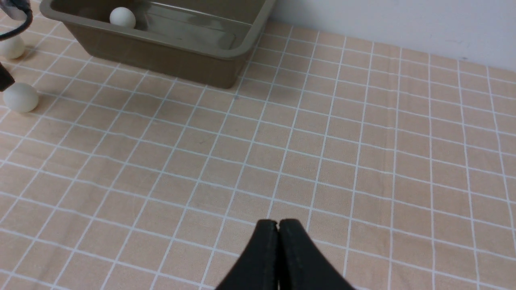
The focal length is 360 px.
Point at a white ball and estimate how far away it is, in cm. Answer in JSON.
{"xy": [20, 94], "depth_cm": 48.5}
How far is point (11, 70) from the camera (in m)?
0.556
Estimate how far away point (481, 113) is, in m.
0.558
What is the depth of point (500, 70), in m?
0.621
